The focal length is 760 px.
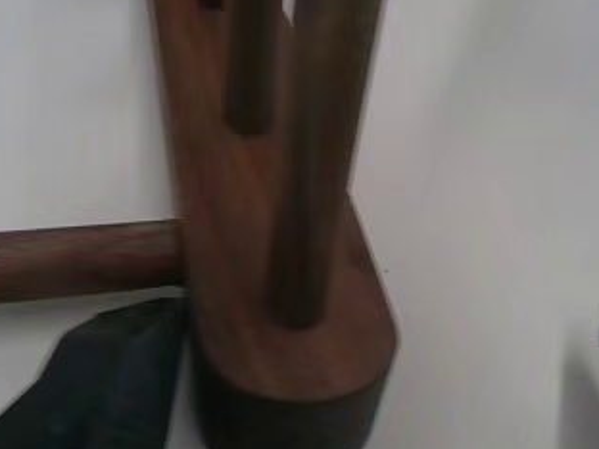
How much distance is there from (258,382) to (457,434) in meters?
0.041

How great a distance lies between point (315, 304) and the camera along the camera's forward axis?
88 millimetres

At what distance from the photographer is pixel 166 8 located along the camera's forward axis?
0.454 ft

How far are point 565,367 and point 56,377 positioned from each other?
3.20 inches

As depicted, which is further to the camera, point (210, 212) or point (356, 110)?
point (210, 212)

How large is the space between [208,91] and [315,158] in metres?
0.051

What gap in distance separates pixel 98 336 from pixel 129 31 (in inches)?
4.07

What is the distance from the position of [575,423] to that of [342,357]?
48 millimetres

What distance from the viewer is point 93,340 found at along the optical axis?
81 mm

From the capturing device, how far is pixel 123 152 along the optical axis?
0.146m

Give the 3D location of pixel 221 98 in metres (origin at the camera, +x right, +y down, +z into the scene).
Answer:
(-0.012, -0.019, 0.119)

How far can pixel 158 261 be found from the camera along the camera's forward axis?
4.25 inches

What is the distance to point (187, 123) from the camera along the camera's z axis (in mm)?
115

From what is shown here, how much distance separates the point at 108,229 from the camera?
11.0cm

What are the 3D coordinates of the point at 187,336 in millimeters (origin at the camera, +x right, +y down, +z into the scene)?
(-14, 15, 98)

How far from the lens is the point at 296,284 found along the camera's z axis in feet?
0.281

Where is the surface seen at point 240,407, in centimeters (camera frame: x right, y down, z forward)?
(-0.7, 2.1, 8.7)

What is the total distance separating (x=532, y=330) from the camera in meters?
0.124

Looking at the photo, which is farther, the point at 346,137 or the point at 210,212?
the point at 210,212
